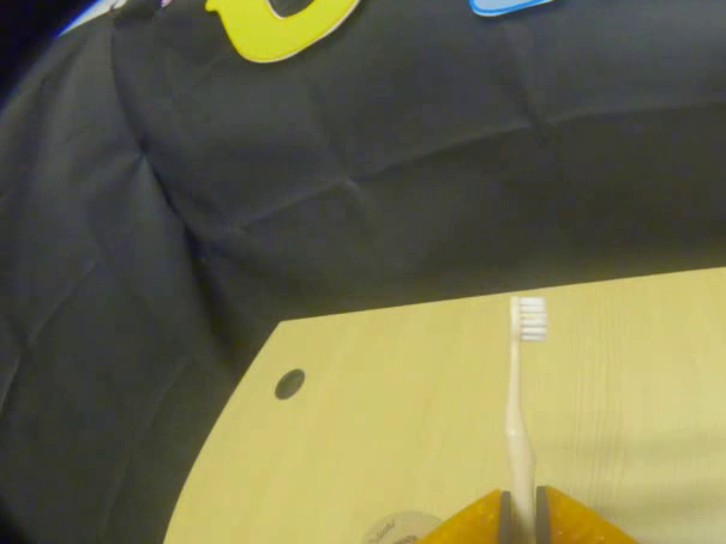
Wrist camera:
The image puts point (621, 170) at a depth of 380mm.
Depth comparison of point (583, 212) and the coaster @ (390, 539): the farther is point (583, 212).
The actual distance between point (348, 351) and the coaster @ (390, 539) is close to 295mm.
